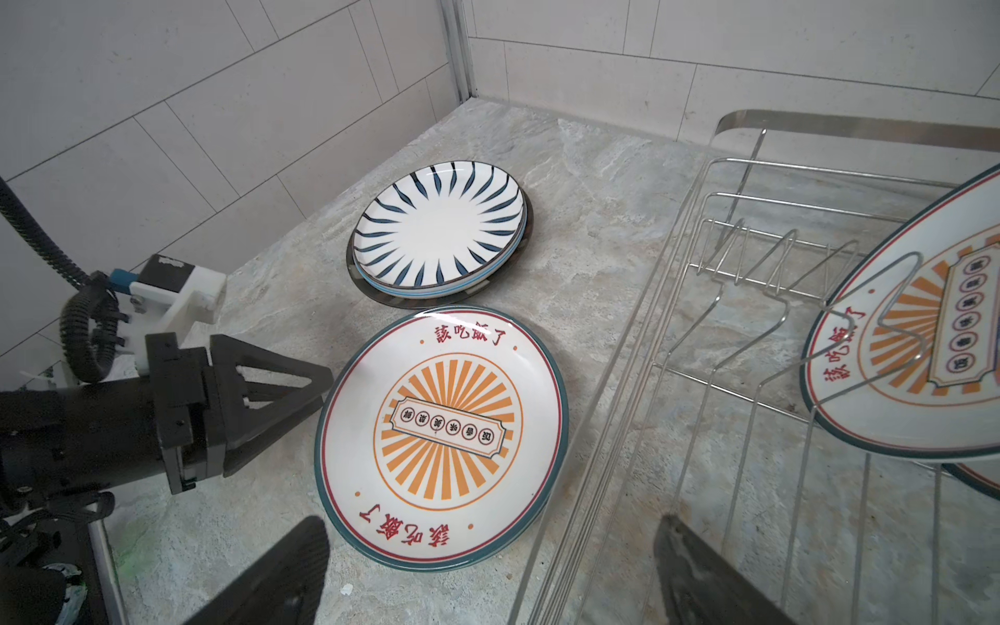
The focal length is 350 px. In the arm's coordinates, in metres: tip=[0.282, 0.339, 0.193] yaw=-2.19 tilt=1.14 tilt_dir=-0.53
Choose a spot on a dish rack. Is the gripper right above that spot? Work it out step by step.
Dish rack: at (862, 539)
Where the gripper would land: (527, 593)
Offset right in the picture ≈ 0.209 m
Offset up in the picture ≈ 0.021 m
Picture right, in the arm's axes = (cos(yaw), sin(yaw)) = (cos(-2.19), sin(-2.19)) = (-0.580, -0.814)
Picture up, in the arm's axes = (-sin(yaw), cos(yaw)) = (0.814, -0.580)
Move = offset right × picture right + offset up × picture up = 0.209 × (-0.580, -0.814) + 0.021 × (0.814, -0.580) = (-0.104, -0.182) m
Goal = tip + move = (0.282, 0.339) + (-0.104, -0.182) = (0.178, 0.157) m
Distance to move = √((-0.104)² + (-0.182)²) = 0.210 m
Lined up (within 0.02 m)? 0.210 ≥ 0.02, so no
